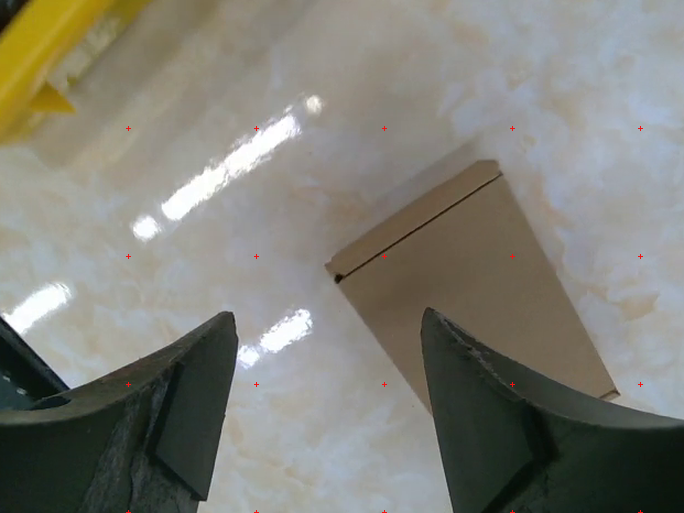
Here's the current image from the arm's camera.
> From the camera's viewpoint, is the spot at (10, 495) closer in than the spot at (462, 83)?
yes
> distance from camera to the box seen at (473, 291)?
The camera is separated from the box seen at (473, 291) by 0.187 m.
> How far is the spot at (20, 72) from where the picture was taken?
In this image, the depth of the spot at (20, 72) is roughly 0.128 m.
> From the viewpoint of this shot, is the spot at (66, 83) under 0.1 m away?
no
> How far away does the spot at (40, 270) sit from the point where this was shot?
In camera coordinates, the spot at (40, 270) has a depth of 0.211 m.
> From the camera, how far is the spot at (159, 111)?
From the look of it, the spot at (159, 111) is 0.191 m from the camera.
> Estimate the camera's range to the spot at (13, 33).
The camera sees the spot at (13, 33) at a depth of 0.126 m.
